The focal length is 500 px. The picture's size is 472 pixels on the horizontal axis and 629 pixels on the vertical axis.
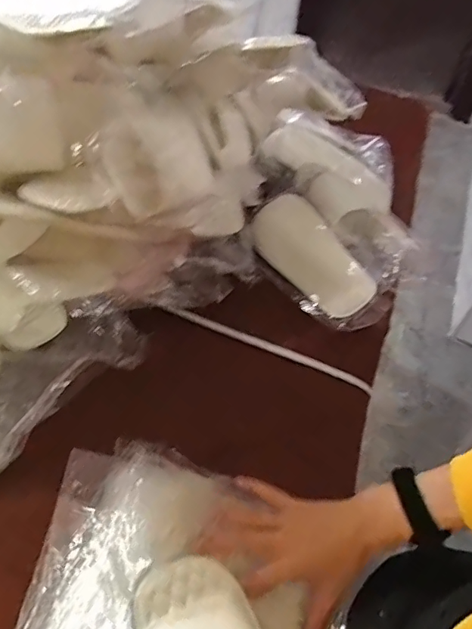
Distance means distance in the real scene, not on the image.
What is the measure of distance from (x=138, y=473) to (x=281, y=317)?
28.8 centimetres

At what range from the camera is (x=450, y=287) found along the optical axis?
176.9cm

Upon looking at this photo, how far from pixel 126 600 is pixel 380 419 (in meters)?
1.160

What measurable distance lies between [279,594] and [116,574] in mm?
163

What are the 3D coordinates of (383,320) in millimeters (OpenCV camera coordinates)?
(206, 9, 699)

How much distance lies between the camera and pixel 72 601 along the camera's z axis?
0.456m

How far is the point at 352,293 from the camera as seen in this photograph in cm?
68.5

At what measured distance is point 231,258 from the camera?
2.348ft

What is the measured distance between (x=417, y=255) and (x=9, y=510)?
1.609m

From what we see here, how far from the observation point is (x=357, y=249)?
0.720 m

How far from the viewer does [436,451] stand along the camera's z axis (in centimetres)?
144.4

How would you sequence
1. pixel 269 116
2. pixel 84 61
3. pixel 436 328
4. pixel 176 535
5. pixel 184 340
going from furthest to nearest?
pixel 436 328, pixel 269 116, pixel 184 340, pixel 84 61, pixel 176 535

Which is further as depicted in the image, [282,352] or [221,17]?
[282,352]

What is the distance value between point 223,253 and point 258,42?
0.276m

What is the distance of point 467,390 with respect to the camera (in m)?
1.555

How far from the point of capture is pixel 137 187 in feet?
1.690

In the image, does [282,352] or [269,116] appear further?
[269,116]

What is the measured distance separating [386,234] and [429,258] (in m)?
1.185

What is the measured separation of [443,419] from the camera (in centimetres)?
149.5

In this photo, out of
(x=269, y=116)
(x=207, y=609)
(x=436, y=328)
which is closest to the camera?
(x=207, y=609)

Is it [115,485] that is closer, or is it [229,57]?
[115,485]

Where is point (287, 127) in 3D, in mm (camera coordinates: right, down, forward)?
(86, -310, 826)

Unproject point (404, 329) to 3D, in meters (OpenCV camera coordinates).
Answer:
(0.560, 0.049, 1.658)
